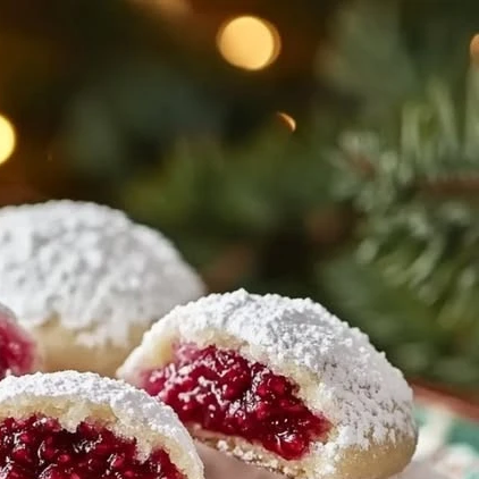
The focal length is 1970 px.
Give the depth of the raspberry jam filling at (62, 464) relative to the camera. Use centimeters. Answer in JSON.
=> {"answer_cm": 27.4}
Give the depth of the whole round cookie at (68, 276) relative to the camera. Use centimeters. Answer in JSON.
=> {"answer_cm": 32.3}
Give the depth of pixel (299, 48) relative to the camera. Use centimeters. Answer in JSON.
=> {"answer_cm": 45.0}
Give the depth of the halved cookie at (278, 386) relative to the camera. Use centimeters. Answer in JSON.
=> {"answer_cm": 28.2}
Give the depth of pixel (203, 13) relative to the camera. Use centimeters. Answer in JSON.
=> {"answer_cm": 44.7}
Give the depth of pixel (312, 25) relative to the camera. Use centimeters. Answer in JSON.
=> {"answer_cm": 44.4}
